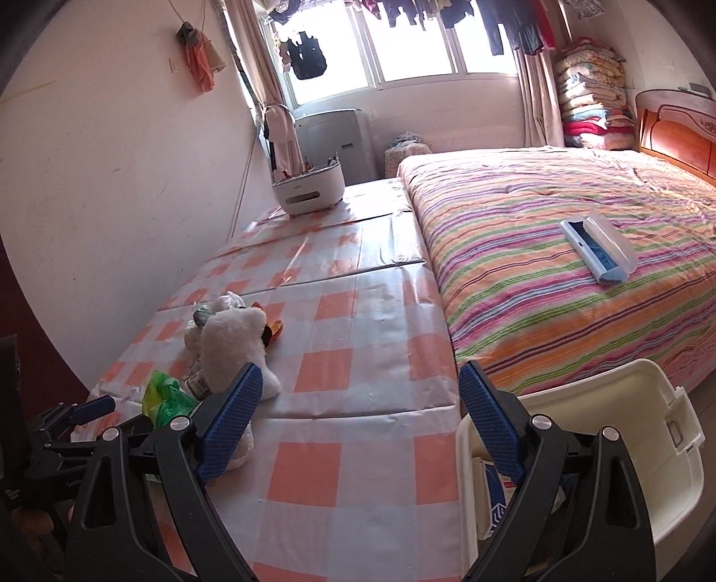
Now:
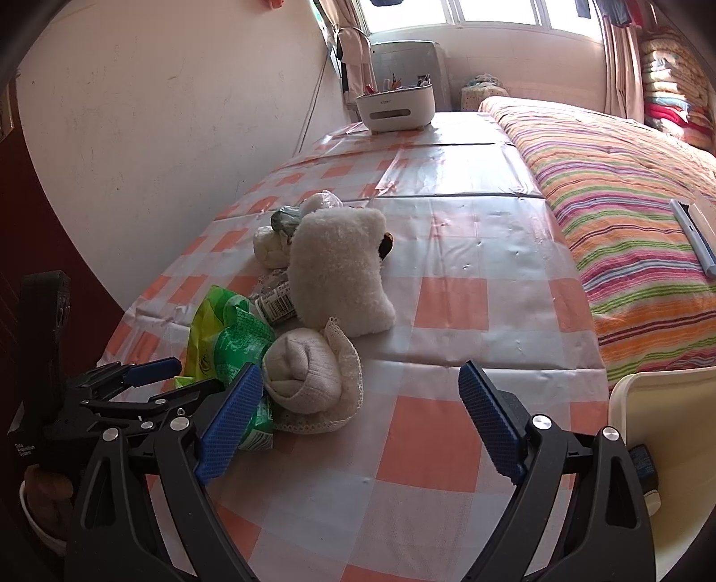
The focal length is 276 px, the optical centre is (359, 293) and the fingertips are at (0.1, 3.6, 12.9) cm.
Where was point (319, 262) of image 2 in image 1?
[217, 352]
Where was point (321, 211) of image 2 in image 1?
[218, 314]
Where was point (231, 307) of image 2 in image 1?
[166, 386]
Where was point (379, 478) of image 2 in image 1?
[269, 499]
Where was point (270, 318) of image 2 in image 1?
[196, 393]
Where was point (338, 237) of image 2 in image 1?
[228, 333]
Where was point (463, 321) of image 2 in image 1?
[330, 383]
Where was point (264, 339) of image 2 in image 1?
[190, 408]
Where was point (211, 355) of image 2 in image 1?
[155, 419]
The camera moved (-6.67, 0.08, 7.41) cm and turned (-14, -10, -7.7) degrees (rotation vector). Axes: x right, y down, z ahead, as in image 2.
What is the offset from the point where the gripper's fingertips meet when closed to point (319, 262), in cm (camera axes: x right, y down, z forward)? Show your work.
Same point in image 1: (217, 352)
Lens distortion: too large to triangulate
Estimated depth ≈ 18.2 cm
Right of the camera = (x - centre x) * depth / focal length = (319 - 359) * 18.2 / 276 = -2.6 cm
Down from the camera = (y - centre y) * depth / focal length = (262 - 293) * 18.2 / 276 = -2.0 cm
Offset = (right, down, depth) - fingertips = (-2.6, -2.0, 18.2) - (0.1, 3.6, 12.9) = (-2.7, -5.6, 5.3) cm
Is that point where the fingertips would close? no
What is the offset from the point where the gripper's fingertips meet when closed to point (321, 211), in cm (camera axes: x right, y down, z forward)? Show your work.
Same point in image 1: (218, 314)
Lens distortion: too large to triangulate
Estimated depth ≈ 19.6 cm
Right of the camera ≈ -2.8 cm
Down from the camera ≈ -6.1 cm
Offset = (right, down, depth) - fingertips = (-2.8, -6.1, 19.6) - (0.1, 3.6, 12.9) = (-2.9, -9.7, 6.7) cm
Is that point where the fingertips would close? no
